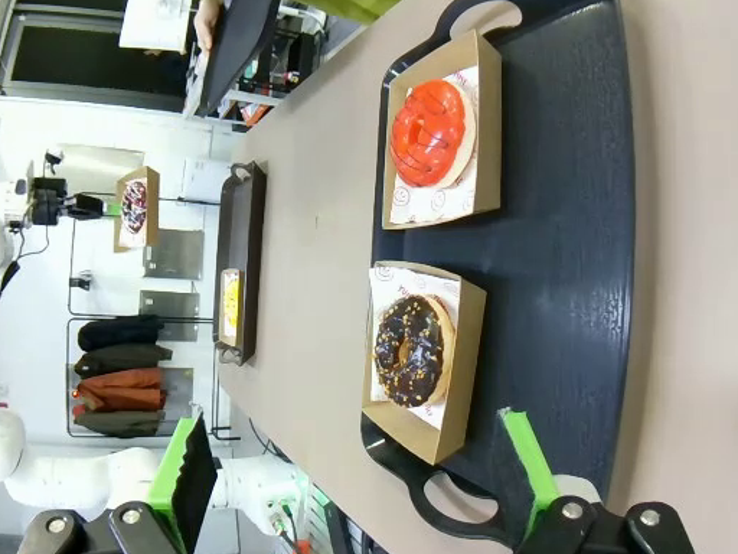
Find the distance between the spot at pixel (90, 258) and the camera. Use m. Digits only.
3.900
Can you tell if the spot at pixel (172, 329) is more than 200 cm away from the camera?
Yes.
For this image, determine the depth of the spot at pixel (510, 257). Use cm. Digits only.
37.0
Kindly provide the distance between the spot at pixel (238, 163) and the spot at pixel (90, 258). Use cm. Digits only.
341.1
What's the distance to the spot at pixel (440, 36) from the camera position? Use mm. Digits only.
424
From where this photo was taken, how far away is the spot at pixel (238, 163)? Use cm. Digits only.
114.0
